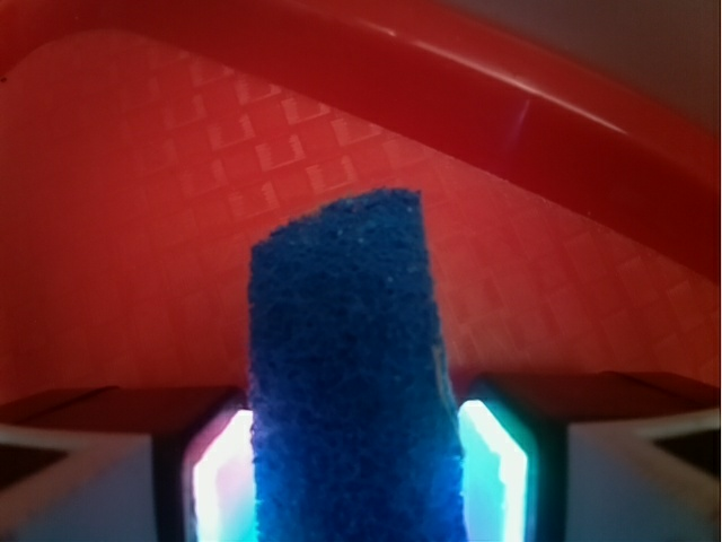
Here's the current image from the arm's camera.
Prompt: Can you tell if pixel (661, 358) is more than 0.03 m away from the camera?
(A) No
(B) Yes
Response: B

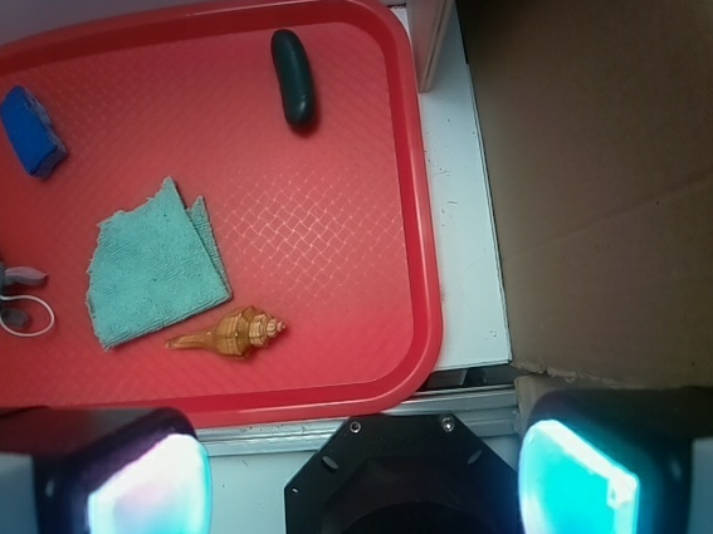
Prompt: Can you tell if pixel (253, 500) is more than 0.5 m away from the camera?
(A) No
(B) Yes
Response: A

